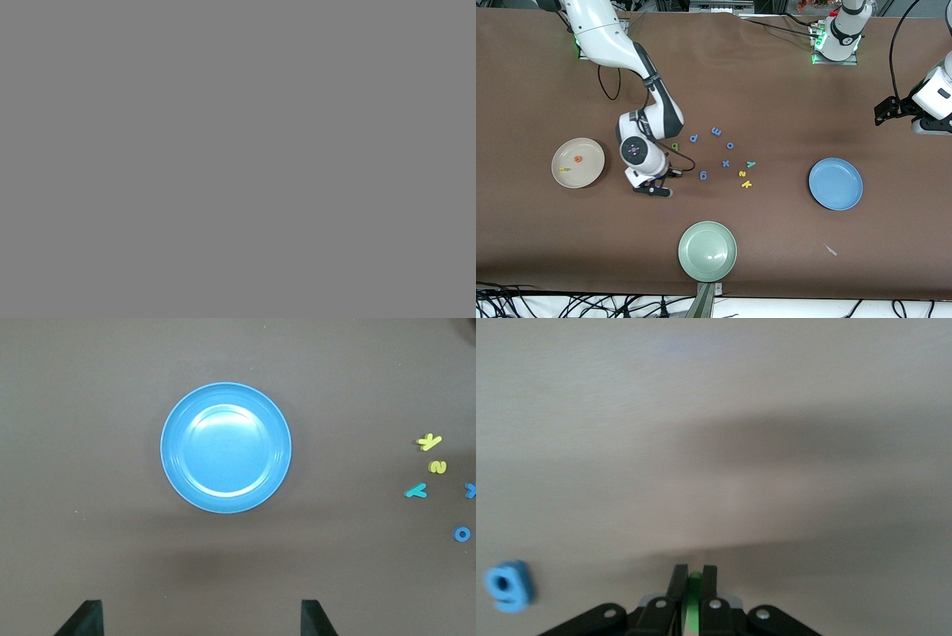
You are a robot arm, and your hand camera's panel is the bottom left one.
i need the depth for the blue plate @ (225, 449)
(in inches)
Somewhere near 20.6 inches.
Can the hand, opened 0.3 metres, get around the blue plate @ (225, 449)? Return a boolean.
true
